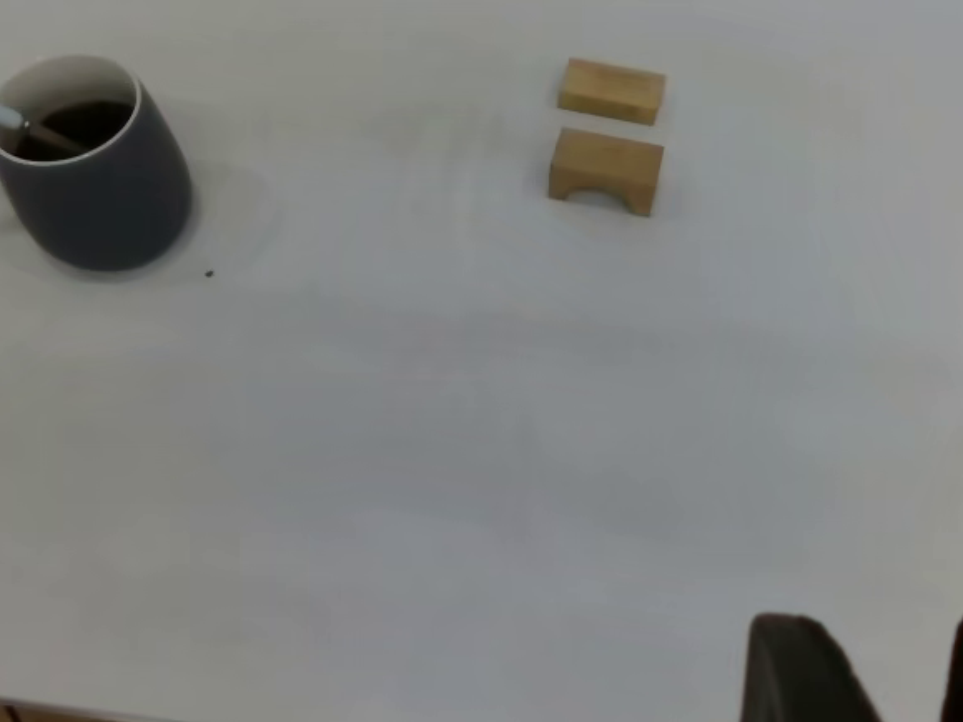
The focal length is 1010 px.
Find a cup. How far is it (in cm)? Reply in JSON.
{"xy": [98, 190], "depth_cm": 51.6}
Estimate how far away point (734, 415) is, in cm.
52.9
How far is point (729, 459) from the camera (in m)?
0.52
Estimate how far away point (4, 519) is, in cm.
49.8
